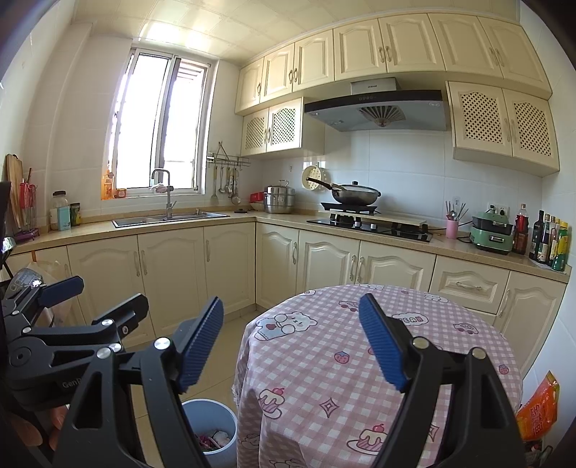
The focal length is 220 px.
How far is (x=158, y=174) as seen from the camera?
1.537m

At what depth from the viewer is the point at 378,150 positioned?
1.517 metres

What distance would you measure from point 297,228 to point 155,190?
1073mm

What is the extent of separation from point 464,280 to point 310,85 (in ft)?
5.122

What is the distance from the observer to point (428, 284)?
0.905 m

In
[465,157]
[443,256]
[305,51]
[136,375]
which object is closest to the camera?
[136,375]

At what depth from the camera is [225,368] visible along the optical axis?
3.597 ft

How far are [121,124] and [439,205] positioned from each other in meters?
2.463

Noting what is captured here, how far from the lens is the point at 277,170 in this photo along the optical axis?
7.184 ft

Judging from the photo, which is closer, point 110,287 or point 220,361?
point 110,287

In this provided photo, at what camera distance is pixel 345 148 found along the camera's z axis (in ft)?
5.557

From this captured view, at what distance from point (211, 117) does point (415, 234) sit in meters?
1.913

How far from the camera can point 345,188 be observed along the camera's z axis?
135.3 cm

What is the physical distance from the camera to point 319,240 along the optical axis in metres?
1.294

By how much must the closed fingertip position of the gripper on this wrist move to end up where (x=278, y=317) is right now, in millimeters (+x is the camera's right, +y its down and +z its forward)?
(-26, 126, 325)

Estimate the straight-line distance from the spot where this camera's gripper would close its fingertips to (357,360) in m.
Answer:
0.277

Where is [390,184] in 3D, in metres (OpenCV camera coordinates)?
(0.743, -0.422, 1.501)

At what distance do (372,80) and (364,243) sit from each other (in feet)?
3.480

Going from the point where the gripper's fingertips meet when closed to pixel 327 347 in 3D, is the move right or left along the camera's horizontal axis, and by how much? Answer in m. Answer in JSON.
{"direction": "right", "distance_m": 0.064}

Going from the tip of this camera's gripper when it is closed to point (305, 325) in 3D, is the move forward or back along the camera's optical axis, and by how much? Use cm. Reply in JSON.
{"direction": "forward", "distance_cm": 30.1}

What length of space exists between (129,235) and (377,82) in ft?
5.612

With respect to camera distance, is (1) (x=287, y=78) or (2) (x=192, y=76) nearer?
(1) (x=287, y=78)

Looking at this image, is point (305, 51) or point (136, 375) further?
point (305, 51)

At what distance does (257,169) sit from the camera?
2240 mm

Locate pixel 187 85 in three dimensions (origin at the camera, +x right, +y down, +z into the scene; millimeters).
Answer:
(-989, -1486, 1567)

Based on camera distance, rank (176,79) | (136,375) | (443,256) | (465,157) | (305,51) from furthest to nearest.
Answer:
(176,79) > (305,51) > (465,157) > (443,256) > (136,375)

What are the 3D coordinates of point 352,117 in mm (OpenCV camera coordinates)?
(441, -874, 1353)
